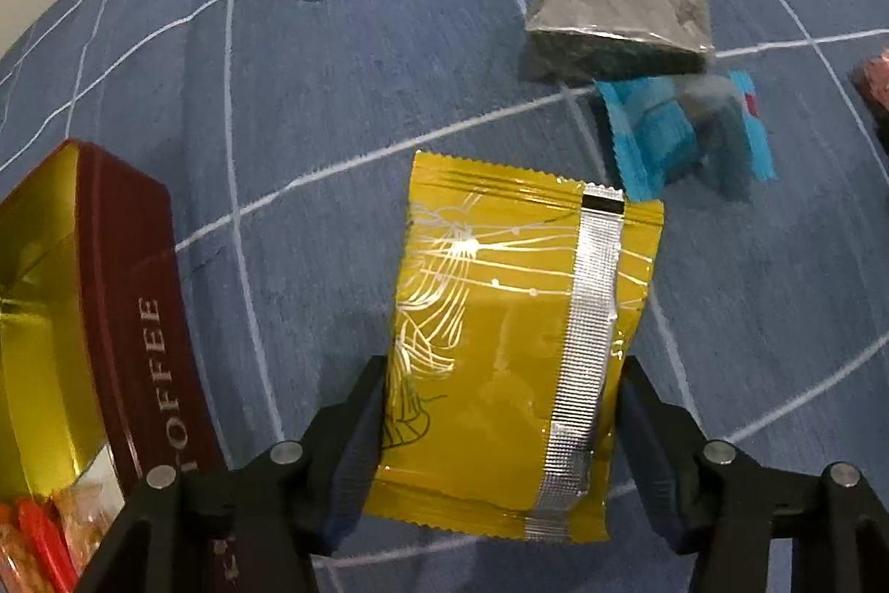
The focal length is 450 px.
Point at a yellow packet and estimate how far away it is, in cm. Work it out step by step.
Position in the image: (510, 353)
Opposite edges: (390, 333), (620, 373)
Span in pixels = √((620 - 390)² + (373 - 333)²) = 233 px
True span ≈ 5.6 cm
Depth = focal length × true span / span in pixels = 450 × 5.6 / 233 = 10.8 cm
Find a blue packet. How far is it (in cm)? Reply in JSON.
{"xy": [678, 133], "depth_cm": 11.9}
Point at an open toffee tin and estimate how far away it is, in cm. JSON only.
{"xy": [142, 266], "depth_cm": 11.8}
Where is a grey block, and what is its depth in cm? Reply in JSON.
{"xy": [620, 19], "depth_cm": 12.4}
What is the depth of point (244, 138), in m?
0.148
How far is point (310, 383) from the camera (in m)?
0.127
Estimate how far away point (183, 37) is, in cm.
16.5
